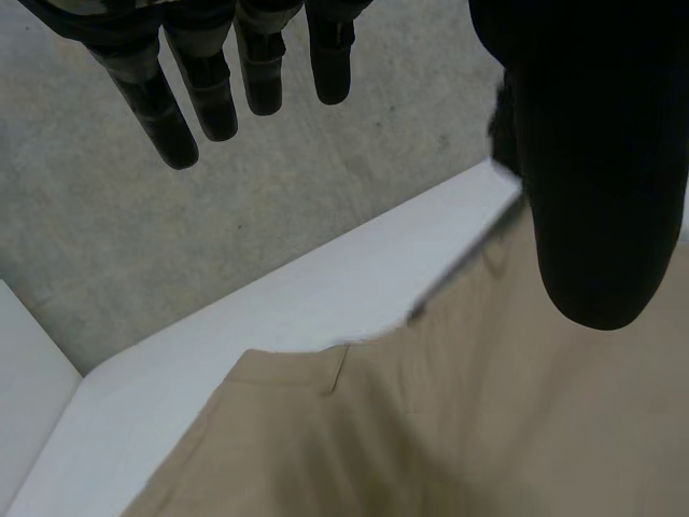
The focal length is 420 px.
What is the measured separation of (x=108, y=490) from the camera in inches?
15.35

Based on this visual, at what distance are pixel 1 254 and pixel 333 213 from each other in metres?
0.537

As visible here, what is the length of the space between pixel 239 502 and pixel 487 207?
49.0cm

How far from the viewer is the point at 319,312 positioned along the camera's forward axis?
0.537m

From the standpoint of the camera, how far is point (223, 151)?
711 mm

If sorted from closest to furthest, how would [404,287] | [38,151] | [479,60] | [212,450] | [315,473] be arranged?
[315,473]
[212,450]
[404,287]
[38,151]
[479,60]

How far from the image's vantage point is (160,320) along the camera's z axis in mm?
748

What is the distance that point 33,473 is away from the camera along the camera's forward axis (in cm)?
49.0

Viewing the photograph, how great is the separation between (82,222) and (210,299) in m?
0.240

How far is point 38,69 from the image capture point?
0.608 meters

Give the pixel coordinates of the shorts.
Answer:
(432, 430)

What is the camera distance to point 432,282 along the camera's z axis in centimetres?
48.0

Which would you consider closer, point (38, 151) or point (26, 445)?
point (26, 445)

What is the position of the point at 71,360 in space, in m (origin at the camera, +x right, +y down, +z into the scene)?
(-0.469, 0.168, 0.717)

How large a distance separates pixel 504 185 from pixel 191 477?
57.8cm

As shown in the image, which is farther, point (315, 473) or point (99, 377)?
point (99, 377)

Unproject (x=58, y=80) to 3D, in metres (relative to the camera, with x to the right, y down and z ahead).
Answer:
(-0.424, -0.269, 0.618)

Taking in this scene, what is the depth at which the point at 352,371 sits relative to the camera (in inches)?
15.05
